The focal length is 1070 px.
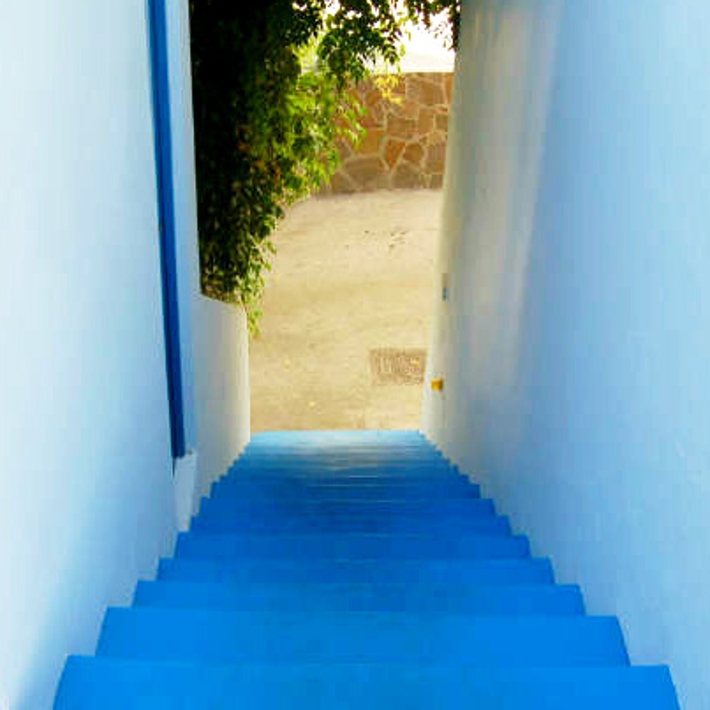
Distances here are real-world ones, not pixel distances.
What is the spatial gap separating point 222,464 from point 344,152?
5.37m

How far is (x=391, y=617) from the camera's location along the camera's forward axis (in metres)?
2.97

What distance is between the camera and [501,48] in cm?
509

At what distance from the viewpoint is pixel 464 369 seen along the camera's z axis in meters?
6.01

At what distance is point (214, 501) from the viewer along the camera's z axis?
517 cm

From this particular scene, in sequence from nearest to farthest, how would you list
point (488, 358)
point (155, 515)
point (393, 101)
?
1. point (155, 515)
2. point (488, 358)
3. point (393, 101)

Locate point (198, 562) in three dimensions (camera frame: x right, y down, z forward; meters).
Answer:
(-0.55, 0.74, 3.76)

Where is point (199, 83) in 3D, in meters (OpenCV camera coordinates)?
(-0.81, -1.42, 5.57)

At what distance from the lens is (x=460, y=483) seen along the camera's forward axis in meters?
5.79

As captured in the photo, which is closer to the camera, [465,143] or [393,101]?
[465,143]

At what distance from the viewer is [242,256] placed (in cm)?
639

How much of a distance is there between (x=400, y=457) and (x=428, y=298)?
2889 mm

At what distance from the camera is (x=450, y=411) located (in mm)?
6601

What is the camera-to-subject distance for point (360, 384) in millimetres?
8781

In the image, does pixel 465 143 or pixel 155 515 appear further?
pixel 465 143

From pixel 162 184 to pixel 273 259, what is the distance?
570 cm

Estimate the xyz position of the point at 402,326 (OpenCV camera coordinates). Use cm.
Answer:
(41, -24, 925)

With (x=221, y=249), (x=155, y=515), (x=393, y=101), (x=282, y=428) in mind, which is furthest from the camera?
(x=393, y=101)

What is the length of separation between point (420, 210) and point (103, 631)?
838cm

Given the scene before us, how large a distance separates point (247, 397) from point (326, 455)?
3.78 feet

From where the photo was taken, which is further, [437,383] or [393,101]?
[393,101]

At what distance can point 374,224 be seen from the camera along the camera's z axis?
10434 mm

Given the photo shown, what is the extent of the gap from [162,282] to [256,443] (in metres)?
3.39
